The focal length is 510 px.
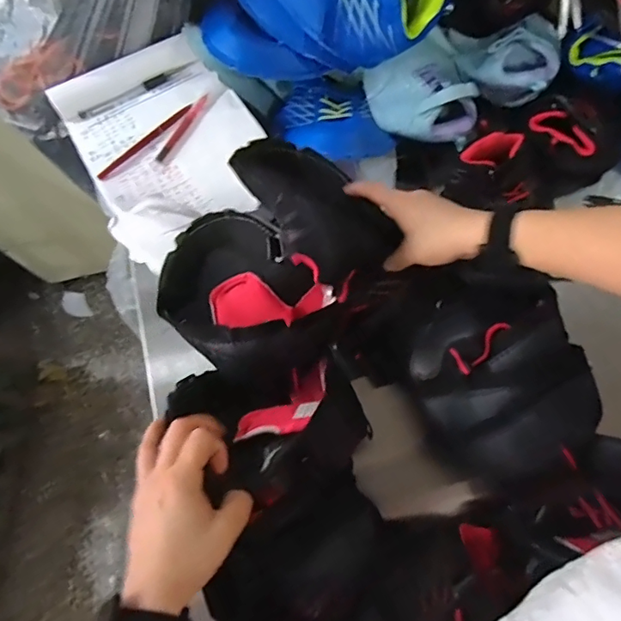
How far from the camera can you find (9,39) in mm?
605

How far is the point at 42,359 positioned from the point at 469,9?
1.298 meters

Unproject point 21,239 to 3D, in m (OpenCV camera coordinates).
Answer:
(-0.687, -0.172, 1.242)

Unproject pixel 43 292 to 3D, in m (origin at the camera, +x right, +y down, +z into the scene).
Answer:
(-0.765, -0.054, 1.503)

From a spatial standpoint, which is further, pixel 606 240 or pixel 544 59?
pixel 544 59

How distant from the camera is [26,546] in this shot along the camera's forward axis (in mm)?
1271

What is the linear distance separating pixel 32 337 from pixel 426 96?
4.170 feet

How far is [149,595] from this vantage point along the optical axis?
332 millimetres

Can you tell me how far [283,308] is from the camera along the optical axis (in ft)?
1.653

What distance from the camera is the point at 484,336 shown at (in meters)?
0.454

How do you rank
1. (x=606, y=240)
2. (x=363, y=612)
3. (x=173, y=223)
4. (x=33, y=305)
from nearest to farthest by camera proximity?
(x=606, y=240) < (x=363, y=612) < (x=173, y=223) < (x=33, y=305)

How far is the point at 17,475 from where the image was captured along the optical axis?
124.1cm

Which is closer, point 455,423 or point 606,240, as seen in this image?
point 606,240

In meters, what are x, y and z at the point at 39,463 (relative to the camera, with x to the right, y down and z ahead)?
(-0.679, 0.381, 1.338)

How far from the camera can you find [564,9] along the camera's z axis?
57.6 centimetres

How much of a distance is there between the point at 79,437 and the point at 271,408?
3.640 ft

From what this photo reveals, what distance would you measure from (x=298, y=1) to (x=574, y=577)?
613 mm

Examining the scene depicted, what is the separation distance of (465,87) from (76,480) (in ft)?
4.336

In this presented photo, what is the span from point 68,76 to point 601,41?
0.678 metres

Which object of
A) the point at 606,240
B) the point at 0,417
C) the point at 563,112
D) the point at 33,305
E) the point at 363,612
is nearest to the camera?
the point at 606,240

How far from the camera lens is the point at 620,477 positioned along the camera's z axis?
1.387 ft

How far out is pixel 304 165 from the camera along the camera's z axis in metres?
0.518
